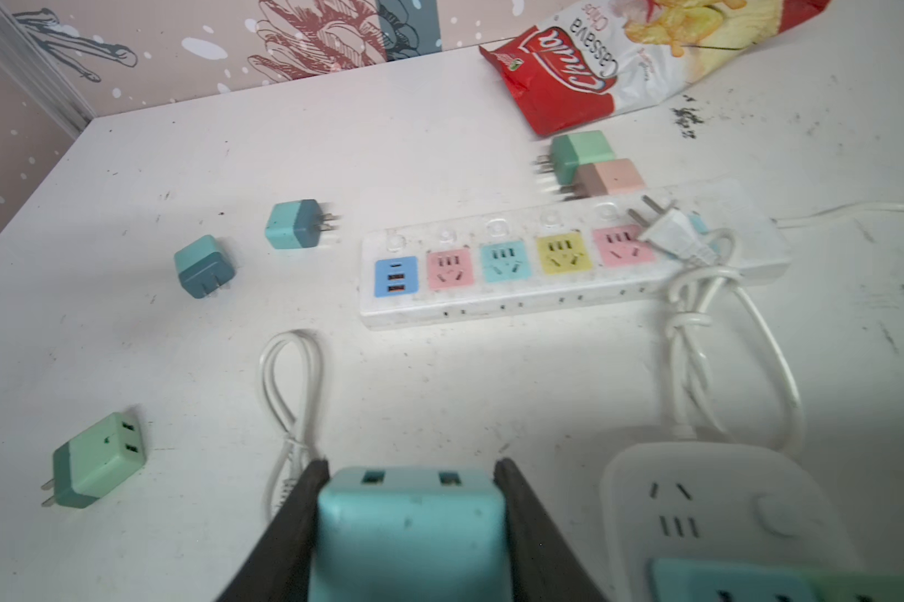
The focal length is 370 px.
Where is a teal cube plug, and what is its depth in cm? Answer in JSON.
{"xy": [205, 269], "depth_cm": 33.9}
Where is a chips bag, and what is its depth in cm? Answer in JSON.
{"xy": [672, 19], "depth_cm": 37.2}
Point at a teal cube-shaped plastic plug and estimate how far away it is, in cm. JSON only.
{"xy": [584, 148], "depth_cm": 33.8}
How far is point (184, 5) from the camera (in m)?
0.539
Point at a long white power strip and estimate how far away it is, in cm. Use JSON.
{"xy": [554, 255], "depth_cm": 27.6}
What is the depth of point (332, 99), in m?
0.519
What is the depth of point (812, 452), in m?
0.209
